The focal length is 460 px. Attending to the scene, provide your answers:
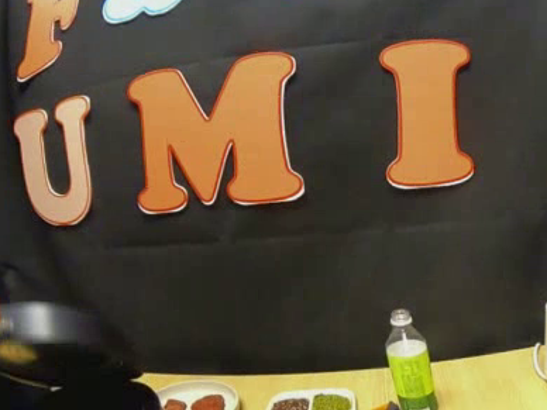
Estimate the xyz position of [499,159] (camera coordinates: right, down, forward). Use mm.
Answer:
(406, -96, 730)

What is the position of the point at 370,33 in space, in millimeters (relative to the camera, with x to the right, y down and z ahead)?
(150, -357, 764)

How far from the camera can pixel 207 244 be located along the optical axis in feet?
2.973

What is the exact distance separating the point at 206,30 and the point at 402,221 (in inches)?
23.01

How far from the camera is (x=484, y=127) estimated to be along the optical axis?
0.729 m

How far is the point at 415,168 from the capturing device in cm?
77.4

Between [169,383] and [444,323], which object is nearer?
[444,323]

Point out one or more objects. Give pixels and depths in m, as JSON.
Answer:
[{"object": "green bottle", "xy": [410, 371], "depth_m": 0.568}, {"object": "white divided tray", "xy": [309, 407], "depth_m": 0.697}]

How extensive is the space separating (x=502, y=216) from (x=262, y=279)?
1.602 feet

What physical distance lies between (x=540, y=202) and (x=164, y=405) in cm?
86.5

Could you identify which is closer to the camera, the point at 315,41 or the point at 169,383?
the point at 315,41

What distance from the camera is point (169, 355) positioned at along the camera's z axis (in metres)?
0.989

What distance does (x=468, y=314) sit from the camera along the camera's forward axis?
787mm

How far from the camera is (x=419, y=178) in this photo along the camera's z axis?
775 millimetres

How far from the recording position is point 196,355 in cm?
96.5

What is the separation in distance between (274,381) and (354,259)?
12.72 inches

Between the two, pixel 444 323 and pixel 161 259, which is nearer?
pixel 444 323

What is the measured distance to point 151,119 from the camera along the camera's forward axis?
899mm
